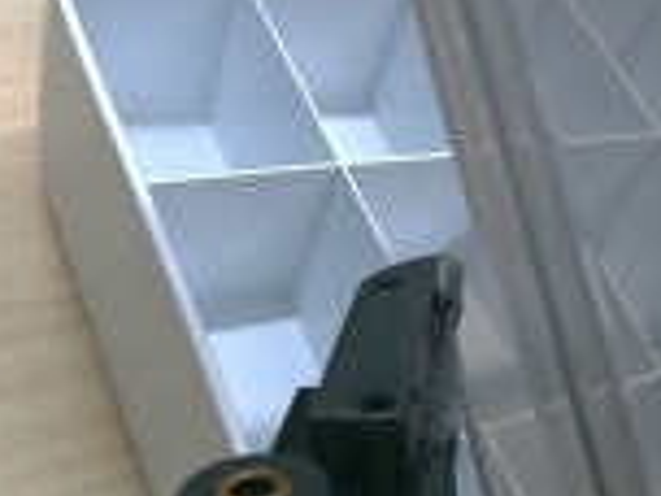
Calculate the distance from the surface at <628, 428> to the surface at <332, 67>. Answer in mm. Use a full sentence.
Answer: The distance from the surface at <628, 428> to the surface at <332, 67> is 246 millimeters.
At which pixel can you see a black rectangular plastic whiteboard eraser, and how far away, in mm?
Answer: The camera can't see the black rectangular plastic whiteboard eraser from here.
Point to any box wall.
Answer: <84, 115>
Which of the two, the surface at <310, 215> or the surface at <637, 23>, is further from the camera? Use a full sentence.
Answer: Of the surface at <310, 215> and the surface at <637, 23>, the camera is farther from the surface at <310, 215>.
